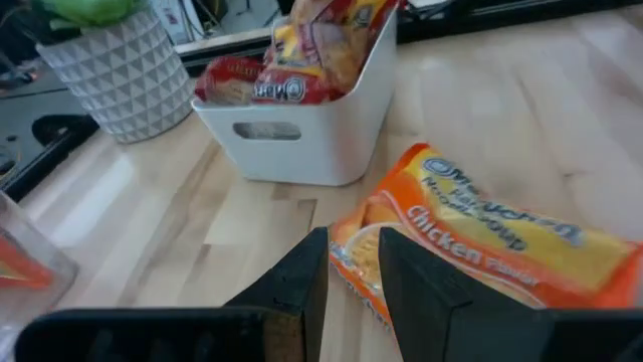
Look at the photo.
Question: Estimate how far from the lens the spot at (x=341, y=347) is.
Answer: about 177 mm

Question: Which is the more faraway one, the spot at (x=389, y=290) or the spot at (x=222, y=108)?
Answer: the spot at (x=222, y=108)

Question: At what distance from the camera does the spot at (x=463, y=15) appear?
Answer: about 407 mm

